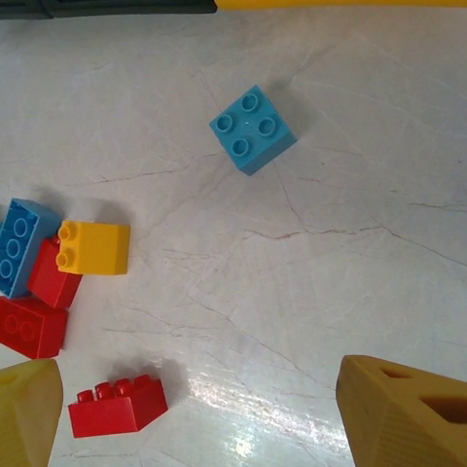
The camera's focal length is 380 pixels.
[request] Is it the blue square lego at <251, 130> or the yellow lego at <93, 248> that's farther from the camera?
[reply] Comparing the yellow lego at <93, 248> and the blue square lego at <251, 130>, the more distant object is the yellow lego.
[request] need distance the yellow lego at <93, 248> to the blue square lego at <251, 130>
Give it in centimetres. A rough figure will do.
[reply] The Euclidean distance from the yellow lego at <93, 248> to the blue square lego at <251, 130> measures 12 centimetres.
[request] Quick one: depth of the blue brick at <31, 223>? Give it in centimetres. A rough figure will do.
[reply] The blue brick at <31, 223> sits 26 centimetres from the camera.
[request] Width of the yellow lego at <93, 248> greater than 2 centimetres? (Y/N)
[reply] Y
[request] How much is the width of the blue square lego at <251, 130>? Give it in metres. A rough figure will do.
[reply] From the image, the width of the blue square lego at <251, 130> is estimated at 0.03 metres.
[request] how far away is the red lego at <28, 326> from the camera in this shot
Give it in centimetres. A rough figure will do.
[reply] The estimated depth of the red lego at <28, 326> from the camera is 26 centimetres.
